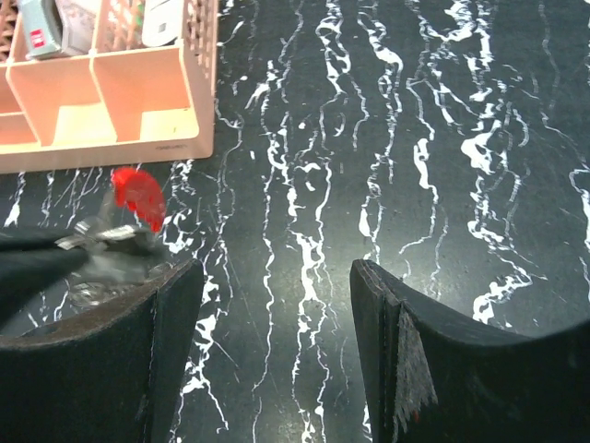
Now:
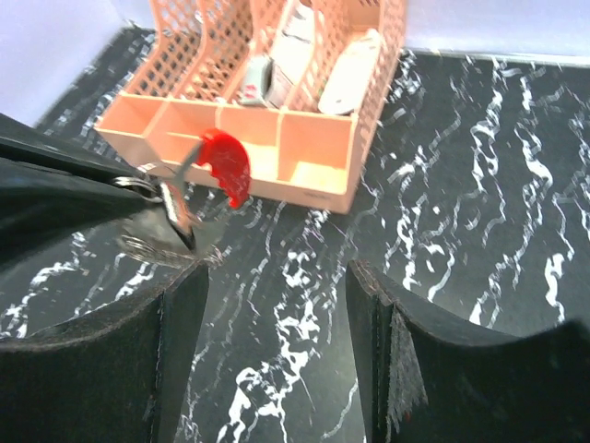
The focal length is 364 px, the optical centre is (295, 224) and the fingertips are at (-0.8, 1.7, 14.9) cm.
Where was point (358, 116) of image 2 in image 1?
[185, 43]
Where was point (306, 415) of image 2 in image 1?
[231, 375]
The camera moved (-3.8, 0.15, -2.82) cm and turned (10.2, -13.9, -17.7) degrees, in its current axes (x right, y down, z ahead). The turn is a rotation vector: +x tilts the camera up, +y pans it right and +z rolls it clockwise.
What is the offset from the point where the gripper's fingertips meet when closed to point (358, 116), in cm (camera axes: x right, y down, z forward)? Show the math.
Match in image 1: (185, 43)
Lens distortion: small
Without the rotation = (185, 43) rotated by (-10.2, 13.9, 17.7) degrees = (324, 111)
Disparity in x = 324 - 358 = -34 px
Pixels from centre = 324 - 295 = 29 px
Depth = (focal length · move right - pixels from centre · move ahead) / disparity = (364 · (-3.8) - 29 · (-2.82)) / (-34) = (-1383.2 - (-81.78)) / (-34) = -1301.42 / (-34) = 38.3 cm
Right of the camera = (x - centre x) · depth / focal length = (358 - 295) · 38.3 / 364 = 6.6 cm
Down from the camera = (y - centre y) · depth / focal length = (116 - 224) · 38.3 / 364 = -11.4 cm
From the fingertips = (right, down, depth) - fingertips = (6.6, -11.4, 38.3) - (-0.8, 1.7, 14.9) = (7.4, -13.1, 23.4) cm
Would closing now pinch that exact spot? no
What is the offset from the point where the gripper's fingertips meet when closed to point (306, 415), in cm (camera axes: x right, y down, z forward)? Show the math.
Match in image 1: (231, 375)
Lens distortion: small
Without the rotation = (231, 375) rotated by (-10.2, 13.9, 17.7) degrees = (261, 436)
Disparity in x = 261 - 306 = -45 px
Pixels from centre = 261 - 295 = -34 px
Depth = (focal length · move right - pixels from centre · move ahead) / disparity = (364 · (-3.8) - (-34) · (-2.82)) / (-45) = (-1383.2 - 95.88) / (-45) = -1479.08 / (-45) = 32.9 cm
Right of the camera = (x - centre x) · depth / focal length = (306 - 295) · 32.9 / 364 = 1.0 cm
Down from the camera = (y - centre y) · depth / focal length = (415 - 224) · 32.9 / 364 = 17.3 cm
From the fingertips = (right, down, depth) - fingertips = (1.0, 17.3, 32.9) - (-0.8, 1.7, 14.9) = (1.8, 15.6, 18.0) cm
Would closing now pinch that exact spot? no
